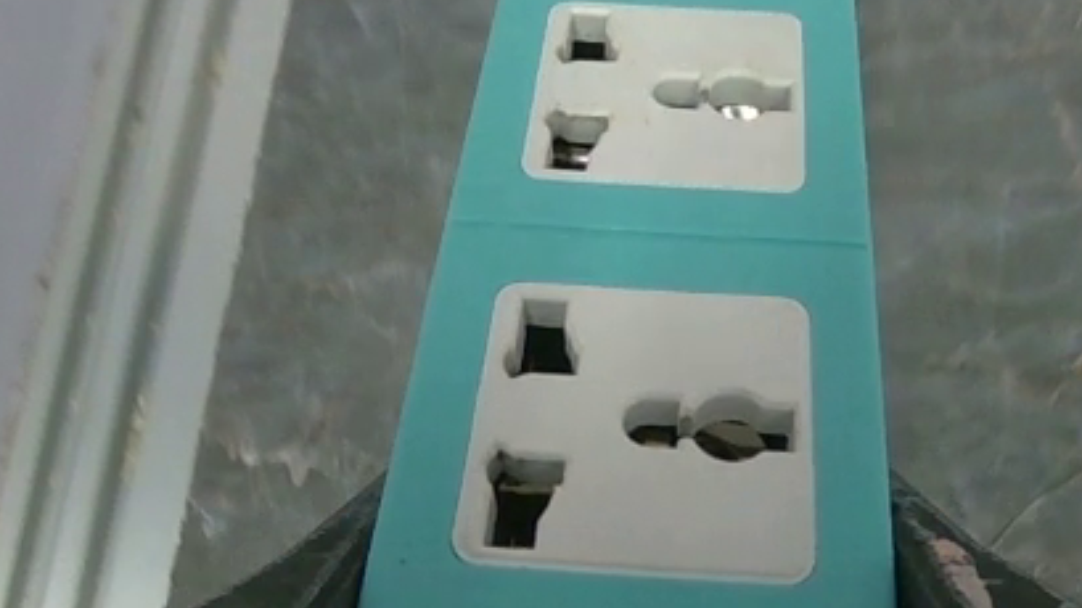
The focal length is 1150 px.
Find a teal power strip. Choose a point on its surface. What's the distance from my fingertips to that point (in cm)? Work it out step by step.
Where the fingertips would meet: at (635, 485), depth ≈ 14.9 cm
Teal power strip: at (628, 601), depth ≈ 10.3 cm
Ahead = object depth - fingertip depth = 10.3 - 14.9 = -4.6 cm
Right of the fingertips ≈ 0.0 cm
Down from the fingertips ≈ 0.5 cm
Distance = sqrt(ahead^2 + right^2 + down^2) = sqrt((-4.6)^2 + 0.0^2 + 0.5^2) = 4.6 cm
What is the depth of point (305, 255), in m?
0.297
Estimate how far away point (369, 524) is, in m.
0.117
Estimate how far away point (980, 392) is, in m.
0.274
